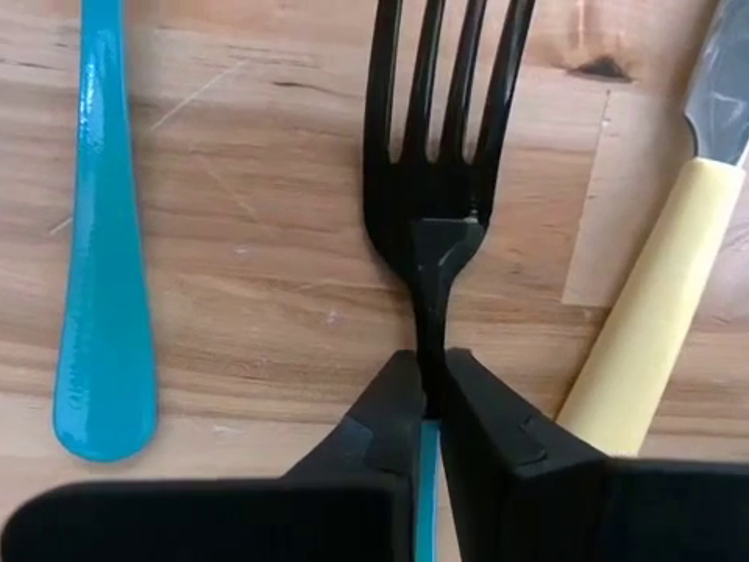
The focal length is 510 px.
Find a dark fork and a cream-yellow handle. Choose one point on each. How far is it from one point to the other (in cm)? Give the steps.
Dark fork: at (426, 195), depth ≈ 9.7 cm
Cream-yellow handle: at (607, 412), depth ≈ 10.9 cm
Gap in the image plane ≈ 6.0 cm
Depth gap = 10.9 - 9.7 = 1.2 cm
Total distance = √(gap in the image plane² + depth gap²) = √(6.0² + 1.2²) = 6.1 cm
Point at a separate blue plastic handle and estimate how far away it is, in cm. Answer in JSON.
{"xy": [105, 384], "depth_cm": 10.3}
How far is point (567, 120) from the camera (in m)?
0.097
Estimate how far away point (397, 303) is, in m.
0.106
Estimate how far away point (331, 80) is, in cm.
9.1
